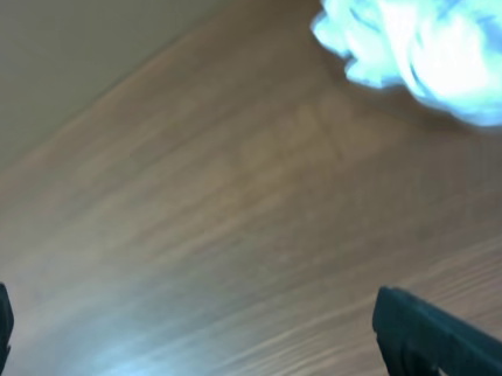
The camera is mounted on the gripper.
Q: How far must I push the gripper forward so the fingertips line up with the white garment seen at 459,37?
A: About 24.2 centimetres.
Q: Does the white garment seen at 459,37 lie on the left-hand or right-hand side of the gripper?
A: Right.
